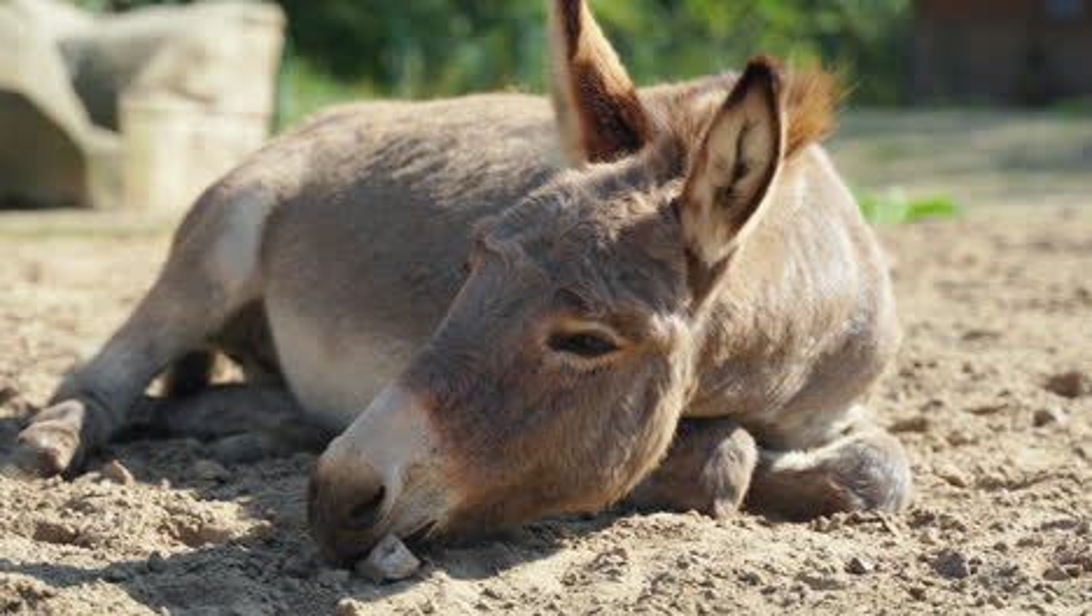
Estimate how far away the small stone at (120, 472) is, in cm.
475.0
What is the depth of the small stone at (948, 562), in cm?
389.6
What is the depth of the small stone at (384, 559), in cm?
363.9
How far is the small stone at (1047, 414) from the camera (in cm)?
558.6
